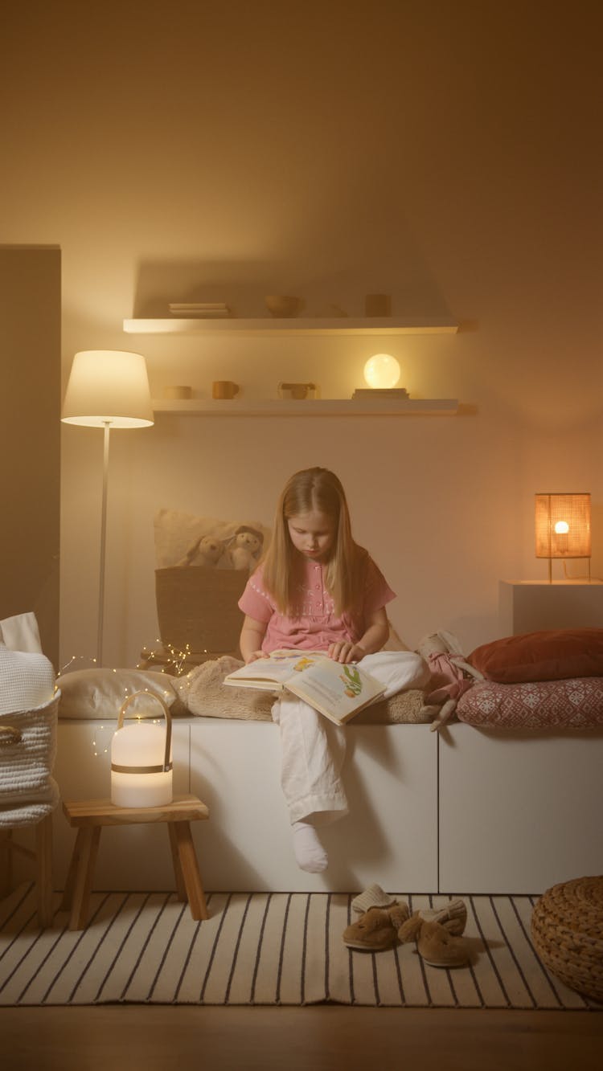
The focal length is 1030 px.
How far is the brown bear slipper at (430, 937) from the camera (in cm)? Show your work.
Edge pixels: (403, 923), (469, 965)
True size across the line of sight ≈ 13.5 cm
Size in pixels = √((469 − 403)² + (965 − 923)²) = 78 px
Distance = focal length × true size ÷ size in pixels = 1030 × 13.5 ÷ 78 = 178.3 cm
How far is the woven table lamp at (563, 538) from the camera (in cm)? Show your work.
Edge pixels: (549, 493), (550, 582)
True size across the line of sight ≈ 30.8 cm
Size in pixels = √((550 − 549)² + (582 − 493)²) = 89 px
Distance = focal length × true size ÷ size in pixels = 1030 × 30.8 ÷ 89 = 356.4 cm
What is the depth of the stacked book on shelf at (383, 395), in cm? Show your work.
Edge pixels: (352, 394), (409, 394)
True size across the line of sight ≈ 20.4 cm
Size in pixels = 409 − 352 = 57 px
Distance = focal length × true size ÷ size in pixels = 1030 × 20.4 ÷ 57 = 368.6 cm
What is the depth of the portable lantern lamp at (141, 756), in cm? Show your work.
Edge pixels: (140, 690), (139, 808)
True size across the line of sight ≈ 23.1 cm
Size in pixels = √((140 − 139)² + (808 − 690)²) = 118 px
Distance = focal length × true size ÷ size in pixels = 1030 × 23.1 ÷ 118 = 201.6 cm
